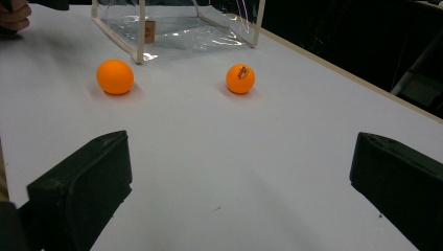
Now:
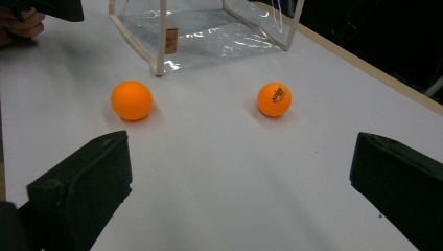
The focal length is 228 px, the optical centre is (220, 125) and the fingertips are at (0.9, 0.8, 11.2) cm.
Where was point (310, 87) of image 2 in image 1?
[273, 74]
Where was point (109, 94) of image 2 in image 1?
[94, 71]
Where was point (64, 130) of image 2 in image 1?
[52, 101]
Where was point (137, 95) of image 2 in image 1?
[120, 71]
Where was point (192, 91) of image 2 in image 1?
[169, 75]
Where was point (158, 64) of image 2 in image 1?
[138, 53]
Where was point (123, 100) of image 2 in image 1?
[108, 75]
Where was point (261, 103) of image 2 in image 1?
[229, 81]
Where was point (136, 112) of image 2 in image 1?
[120, 86]
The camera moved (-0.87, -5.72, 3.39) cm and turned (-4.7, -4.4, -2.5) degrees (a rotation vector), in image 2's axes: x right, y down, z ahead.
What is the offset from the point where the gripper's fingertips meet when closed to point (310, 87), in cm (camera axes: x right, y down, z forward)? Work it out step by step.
Match in image 1: (273, 74)
Lens distortion: small
Corrected for the turn = (273, 74) rotated by (4.7, 4.4, 2.5) degrees = (296, 55)
Parallax in y = 55 − 87 = -32 px
Pixels from centre = 55 − 125 = -70 px
Depth = (focal length × move down − pixels from centre × move ahead) / parallax = (228 × (-5.72) − (-70) × 3.39) / (-32) = (-1304.16 − (-237.3)) / (-32) = -1066.86 / (-32) = 33.3 cm
Right of the camera ≈ 13.3 cm
Down from the camera ≈ -5.6 cm
From the fingertips = (right, down, depth) − fingertips = (13.3, -5.6, 33.3) − (0.9, 0.8, 11.2) = (12.4, -6.4, 22.1) cm
Between the fingers? no
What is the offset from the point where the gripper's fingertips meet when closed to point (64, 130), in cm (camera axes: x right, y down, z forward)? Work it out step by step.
Match in image 1: (52, 101)
Lens distortion: small
Corrected for the turn = (52, 101) rotated by (4.7, 4.4, 2.5) degrees = (77, 77)
Parallax in y = 77 − 130 = -53 px
Pixels from centre = 77 − 125 = -48 px
Depth = (focal length × move down − pixels from centre × move ahead) / parallax = (228 × (-5.72) − (-48) × 3.39) / (-53) = (-1304.16 − (-162.72)) / (-53) = -1141.44 / (-53) = 21.5 cm
Right of the camera ≈ -14.9 cm
Down from the camera ≈ 0.4 cm
From the fingertips = (right, down, depth) − fingertips = (-14.9, 0.4, 21.5) − (0.9, 0.8, 11.2) = (-15.8, -0.4, 10.3) cm
Between the fingers? no
